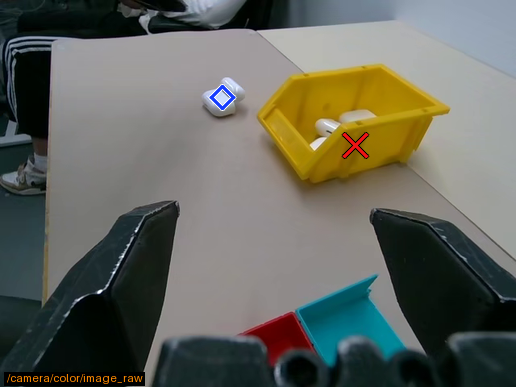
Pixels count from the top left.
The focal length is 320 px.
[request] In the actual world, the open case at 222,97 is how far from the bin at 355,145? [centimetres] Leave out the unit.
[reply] 20.3
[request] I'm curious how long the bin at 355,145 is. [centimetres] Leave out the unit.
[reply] 18.7
